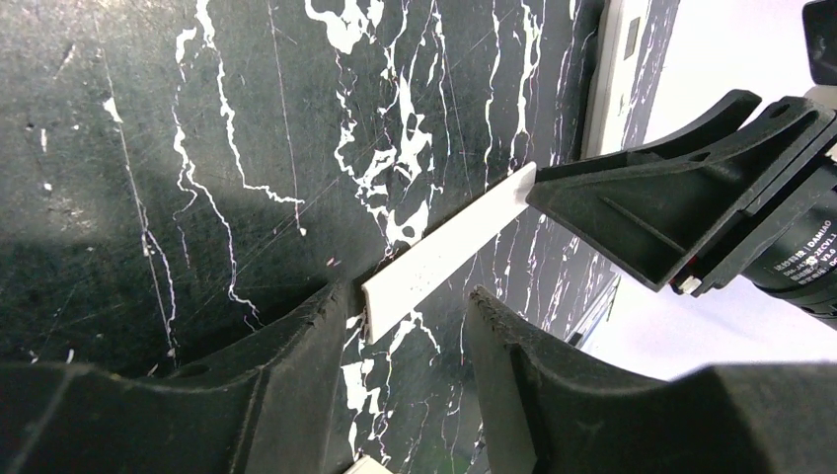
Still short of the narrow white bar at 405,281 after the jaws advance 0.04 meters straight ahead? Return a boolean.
False
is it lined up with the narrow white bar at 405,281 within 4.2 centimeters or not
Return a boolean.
True
